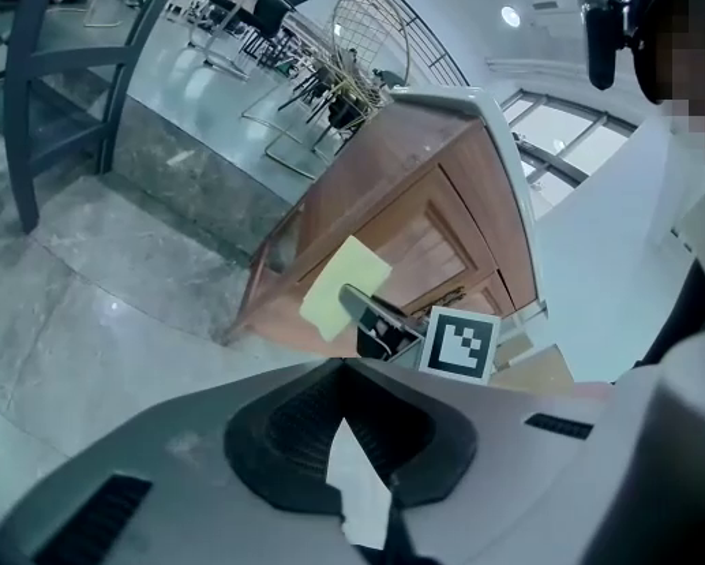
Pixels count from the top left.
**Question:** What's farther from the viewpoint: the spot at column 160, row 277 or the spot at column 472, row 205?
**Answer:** the spot at column 160, row 277

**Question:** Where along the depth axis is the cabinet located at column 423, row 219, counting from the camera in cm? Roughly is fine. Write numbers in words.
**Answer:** twenty-seven centimetres

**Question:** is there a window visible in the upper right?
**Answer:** Yes, a paned one.

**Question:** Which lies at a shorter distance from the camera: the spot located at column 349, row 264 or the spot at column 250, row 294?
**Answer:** the spot located at column 349, row 264

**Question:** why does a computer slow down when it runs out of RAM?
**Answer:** It starts swapping data to disk, which is much slower than memory.

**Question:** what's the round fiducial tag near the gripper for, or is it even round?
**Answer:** It's square, not round.

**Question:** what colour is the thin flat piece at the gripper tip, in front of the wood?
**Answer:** Pale yellow

